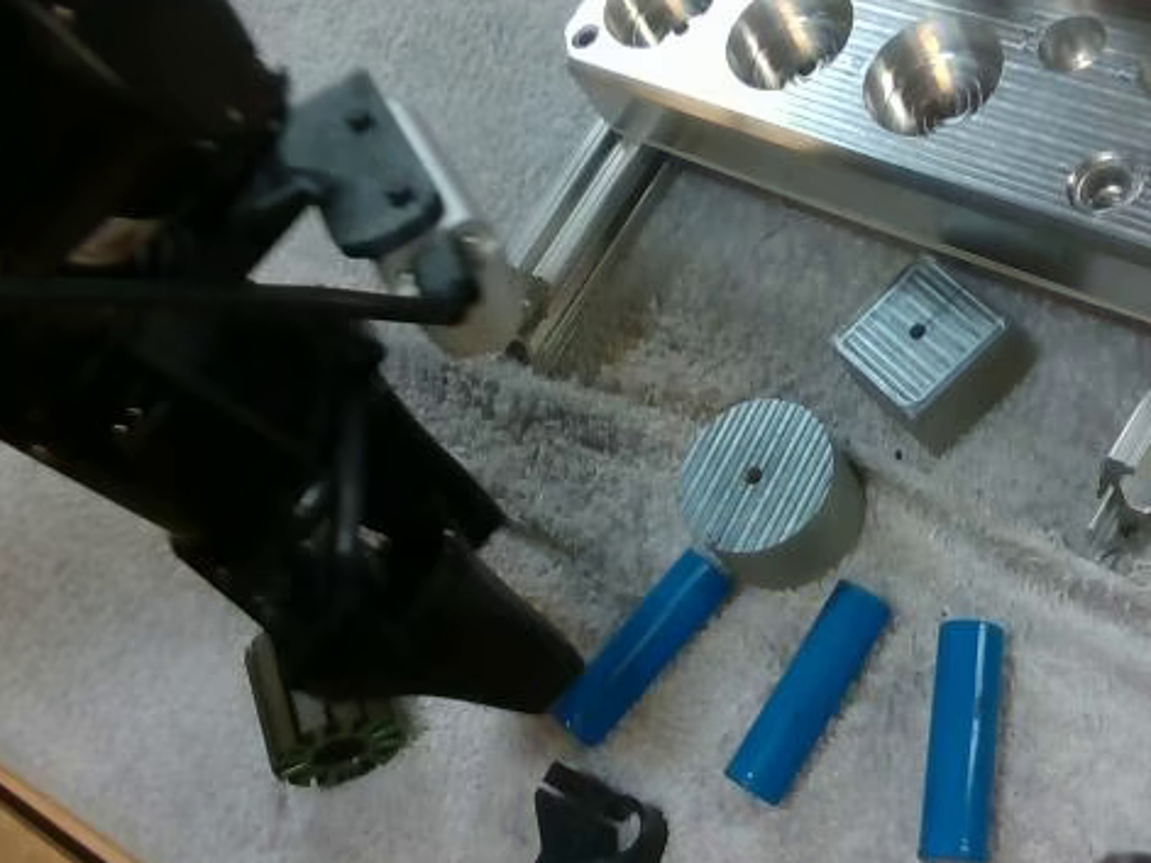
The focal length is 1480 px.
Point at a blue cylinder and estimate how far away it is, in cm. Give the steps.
Location: (968, 671)
Endpoints: (928, 740), (997, 746)
Span in the image = √((997 - 928)² + (746 - 740)²) = 69 px
True span ≈ 1.8 cm
Depth = focal length × true span / span in the image = 1480 × 1.8 / 69 = 38.6 cm
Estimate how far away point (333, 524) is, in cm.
33.9
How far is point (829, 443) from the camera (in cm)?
42.3
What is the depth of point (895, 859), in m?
0.400
